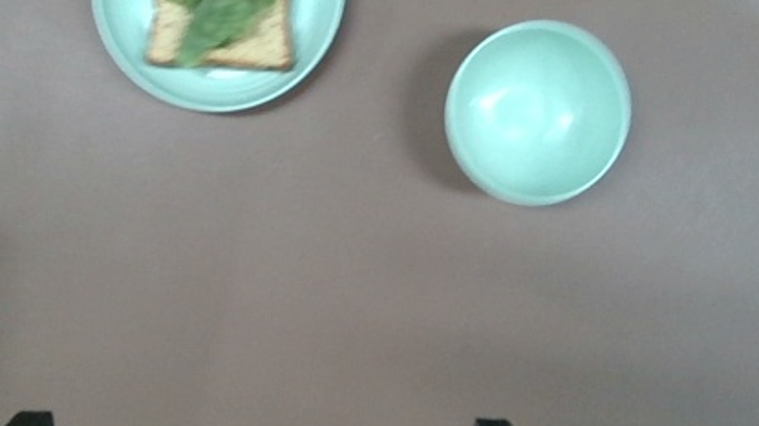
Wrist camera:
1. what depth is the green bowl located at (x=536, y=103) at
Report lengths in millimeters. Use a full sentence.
Relative to the camera, the green bowl located at (x=536, y=103) sits at a depth of 571 millimeters.
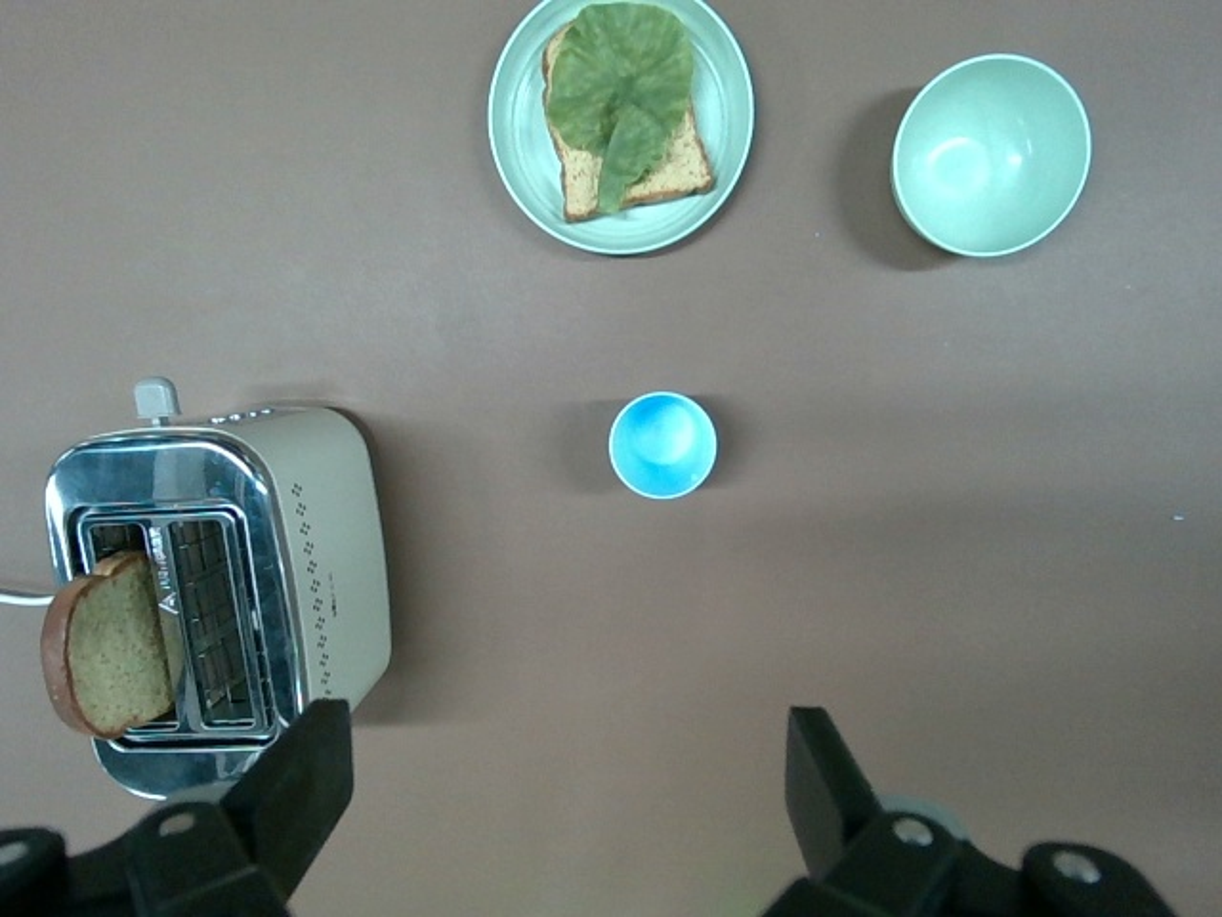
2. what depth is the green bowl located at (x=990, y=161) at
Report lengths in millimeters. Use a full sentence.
Relative to the camera, the green bowl located at (x=990, y=161) sits at a depth of 553 millimeters.
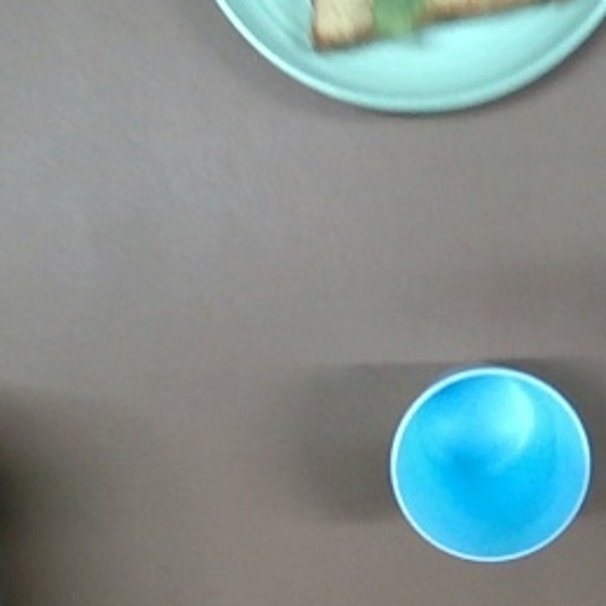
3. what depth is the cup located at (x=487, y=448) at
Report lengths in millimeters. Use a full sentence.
Relative to the camera, the cup located at (x=487, y=448) sits at a depth of 432 millimeters.
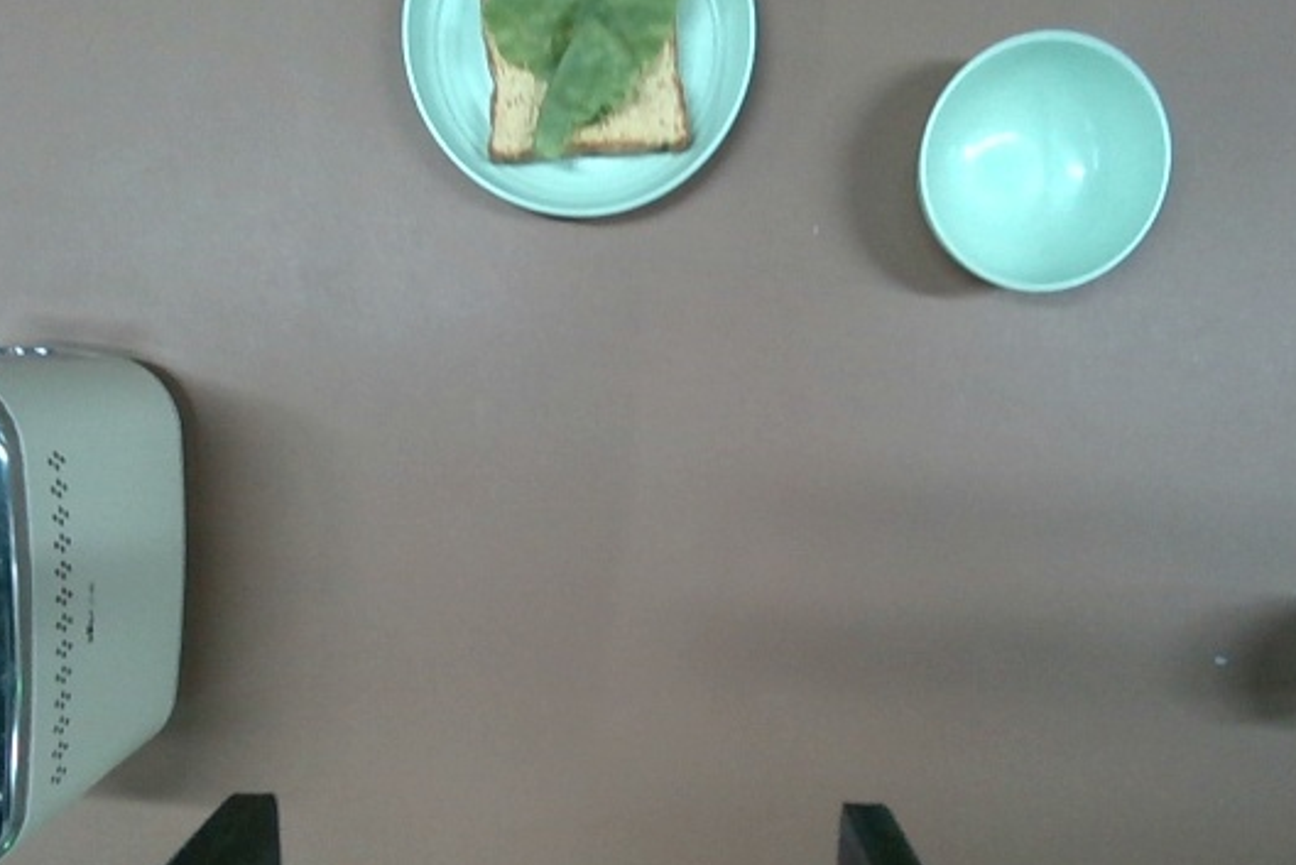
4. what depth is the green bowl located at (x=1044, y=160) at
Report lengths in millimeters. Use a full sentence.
Relative to the camera, the green bowl located at (x=1044, y=160) sits at a depth of 548 millimeters.
